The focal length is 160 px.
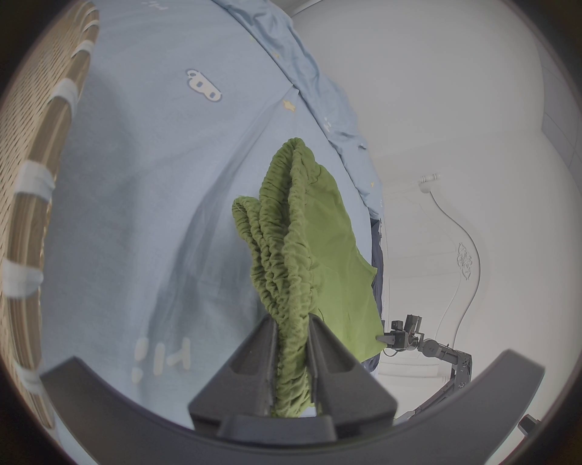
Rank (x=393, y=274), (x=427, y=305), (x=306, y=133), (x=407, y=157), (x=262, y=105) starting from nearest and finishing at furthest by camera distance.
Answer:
(x=262, y=105) → (x=306, y=133) → (x=427, y=305) → (x=393, y=274) → (x=407, y=157)

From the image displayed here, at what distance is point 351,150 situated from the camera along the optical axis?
1.598ft

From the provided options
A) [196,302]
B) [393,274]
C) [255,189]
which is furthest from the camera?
[393,274]

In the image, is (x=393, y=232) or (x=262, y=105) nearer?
(x=262, y=105)

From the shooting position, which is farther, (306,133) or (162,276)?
(306,133)

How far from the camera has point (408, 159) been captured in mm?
1217

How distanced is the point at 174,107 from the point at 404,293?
1179 millimetres

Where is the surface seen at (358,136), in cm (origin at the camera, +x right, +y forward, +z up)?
(26.8, 53.3, 37.9)

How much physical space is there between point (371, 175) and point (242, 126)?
2.133 ft

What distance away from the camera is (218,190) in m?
0.129

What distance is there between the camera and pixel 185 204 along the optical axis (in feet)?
0.340

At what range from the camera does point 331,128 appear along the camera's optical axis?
1.311ft

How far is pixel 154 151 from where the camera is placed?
8.6 centimetres

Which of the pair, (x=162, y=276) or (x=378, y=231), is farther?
(x=378, y=231)

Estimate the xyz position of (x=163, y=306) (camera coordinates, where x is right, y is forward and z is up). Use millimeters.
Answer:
(-84, 80, -49)

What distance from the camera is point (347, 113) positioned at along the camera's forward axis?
0.495 m

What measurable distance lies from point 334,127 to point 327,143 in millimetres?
59

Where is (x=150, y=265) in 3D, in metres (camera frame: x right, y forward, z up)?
(-0.089, 0.079, -0.021)

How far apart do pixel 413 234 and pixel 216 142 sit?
3.974 ft

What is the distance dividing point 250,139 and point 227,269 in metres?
0.149

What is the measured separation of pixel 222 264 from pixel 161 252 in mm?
50

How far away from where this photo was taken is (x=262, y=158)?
182mm

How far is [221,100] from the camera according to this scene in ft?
0.450
